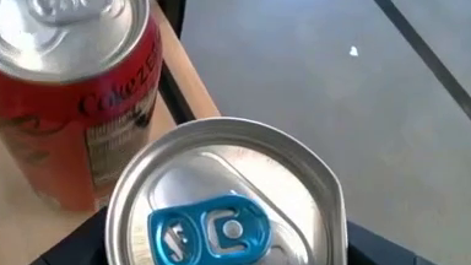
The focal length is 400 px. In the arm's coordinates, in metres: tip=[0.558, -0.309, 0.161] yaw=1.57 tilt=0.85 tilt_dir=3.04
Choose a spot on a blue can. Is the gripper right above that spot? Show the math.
Blue can: pixel (217, 241)
Where the gripper would land: (223, 223)
Error right in the picture ≈ -0.007 m
Error up in the picture ≈ -0.013 m
Picture right, in the arm's axes = (cos(yaw), sin(yaw)) = (cos(1.57), sin(1.57)) = (0.001, 1.000)
Picture up, in the arm's axes = (-sin(yaw), cos(yaw)) = (-1.000, 0.001)
Move = error right * picture right + error up * picture up = -0.007 * (0.001, 1.000) + (-0.013) * (-1.000, 0.001) = (0.013, -0.007) m
Goal = tip + move = (0.558, -0.309) + (0.013, -0.007) = (0.571, -0.316) m
Distance to move = sqrt(0.013^2 + (-0.007)^2) = 0.015 m
Lined up (within 0.02 m)? 0.015 < 0.02, so yes
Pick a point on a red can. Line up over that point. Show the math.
Red can: pixel (59, 69)
Where the gripper would land: (223, 223)
Error right in the picture ≈ -0.048 m
Error up in the picture ≈ 0.036 m
Picture right, in the arm's axes = (cos(yaw), sin(yaw)) = (cos(1.57), sin(1.57)) = (0.001, 1.000)
Picture up, in the arm's axes = (-sin(yaw), cos(yaw)) = (-1.000, 0.001)
Move = error right * picture right + error up * picture up = -0.048 * (0.001, 1.000) + 0.036 * (-1.000, 0.001) = (-0.036, -0.048) m
Goal = tip + move = (0.558, -0.309) + (-0.036, -0.048) = (0.522, -0.357) m
Distance to move = sqrt((-0.036)^2 + (-0.048)^2) = 0.060 m
Lined up to begin with (within 0.02 m)? 0.060 >= 0.02, so no
